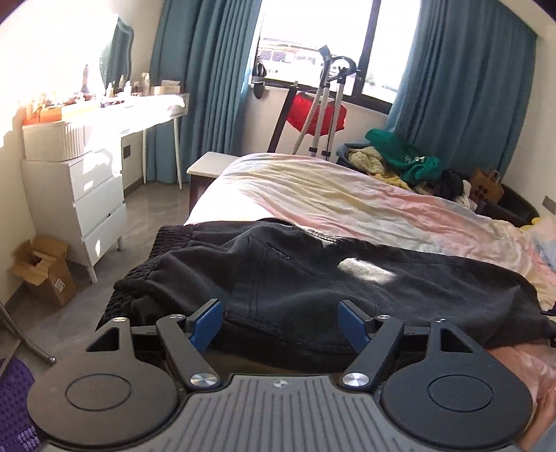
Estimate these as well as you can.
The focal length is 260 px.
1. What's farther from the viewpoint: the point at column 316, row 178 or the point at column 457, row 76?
the point at column 457, row 76
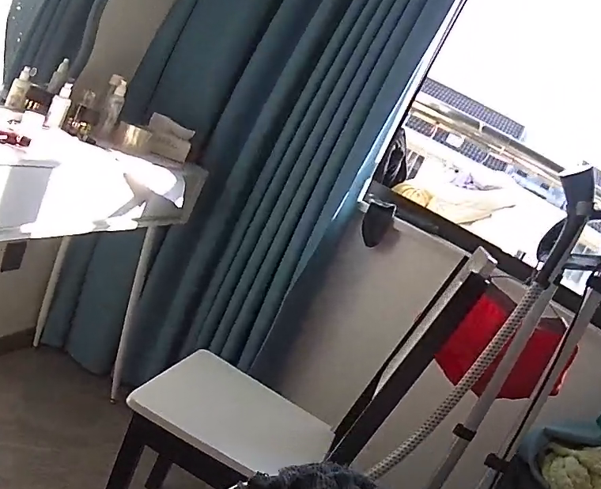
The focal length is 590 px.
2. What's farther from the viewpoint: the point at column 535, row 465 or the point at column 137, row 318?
the point at column 137, row 318
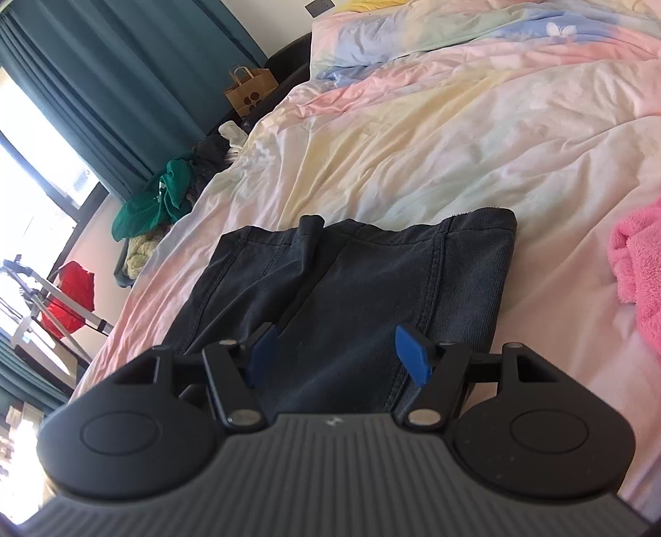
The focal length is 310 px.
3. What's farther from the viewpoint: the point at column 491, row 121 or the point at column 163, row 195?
the point at column 163, row 195
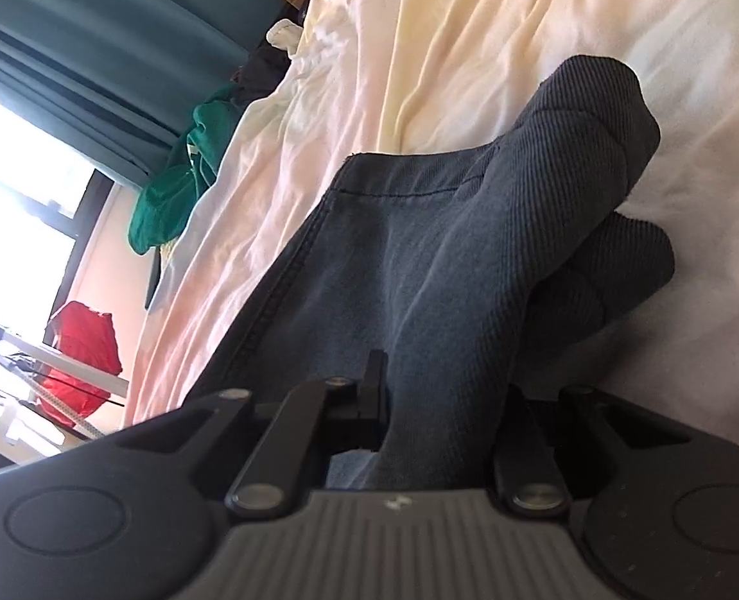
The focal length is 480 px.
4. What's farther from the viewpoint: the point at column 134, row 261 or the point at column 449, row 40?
the point at column 134, row 261
